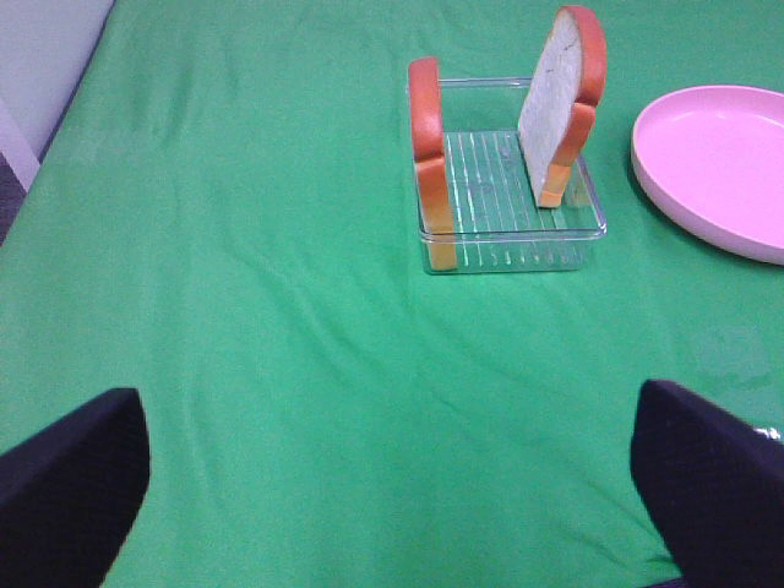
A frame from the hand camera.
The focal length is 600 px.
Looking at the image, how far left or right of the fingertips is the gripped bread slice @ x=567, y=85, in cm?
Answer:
right by 13.3
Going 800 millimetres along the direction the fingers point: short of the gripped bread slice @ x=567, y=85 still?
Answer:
No.
